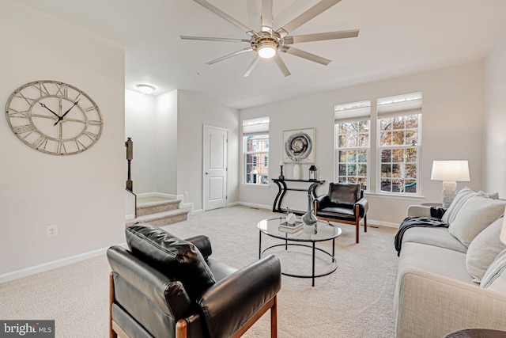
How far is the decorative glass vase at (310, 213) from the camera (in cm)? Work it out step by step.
Opposite edges: (308, 194), (313, 225)
Real size ≈ 36.8 cm
Apparent size = √((313 - 308)² + (225 - 194)²) = 31 px
Focal length ≈ 230 px
Depth = focal length · real size / apparent size = 230 · 36.8 / 31 = 273.0 cm
